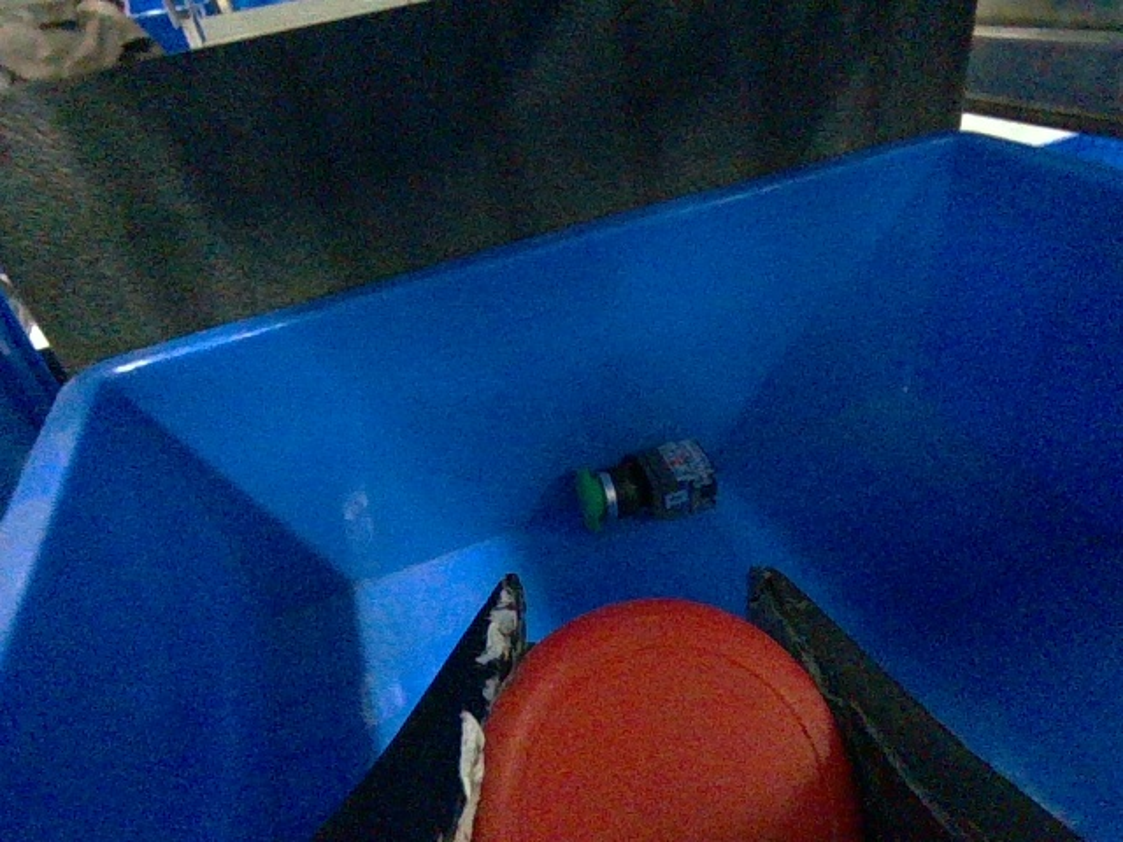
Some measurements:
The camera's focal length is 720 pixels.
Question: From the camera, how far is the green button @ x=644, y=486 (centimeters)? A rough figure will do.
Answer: Maybe 39 cm.

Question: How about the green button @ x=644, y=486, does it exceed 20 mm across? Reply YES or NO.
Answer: YES

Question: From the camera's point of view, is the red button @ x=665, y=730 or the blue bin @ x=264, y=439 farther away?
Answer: The blue bin is farther.

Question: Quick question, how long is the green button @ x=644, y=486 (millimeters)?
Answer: Roughly 74 mm at its longest.

